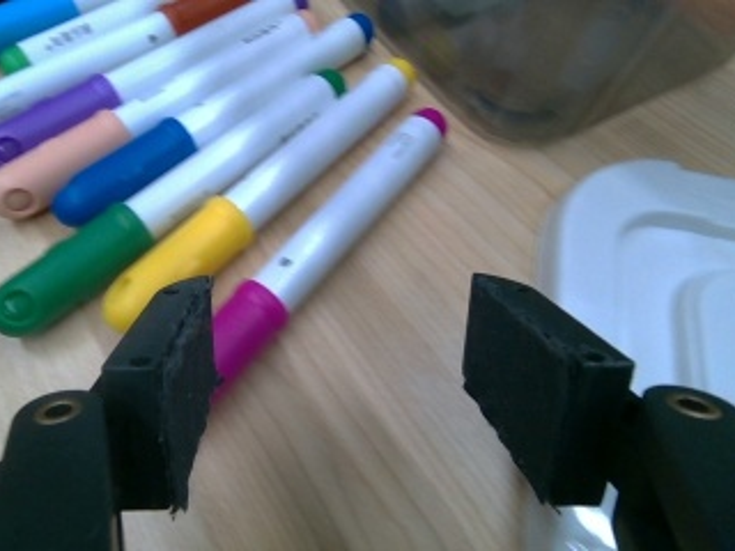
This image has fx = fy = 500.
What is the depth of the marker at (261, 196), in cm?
15.2
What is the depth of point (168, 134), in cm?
15.9
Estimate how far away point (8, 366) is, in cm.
13.7
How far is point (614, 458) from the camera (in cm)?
7.0
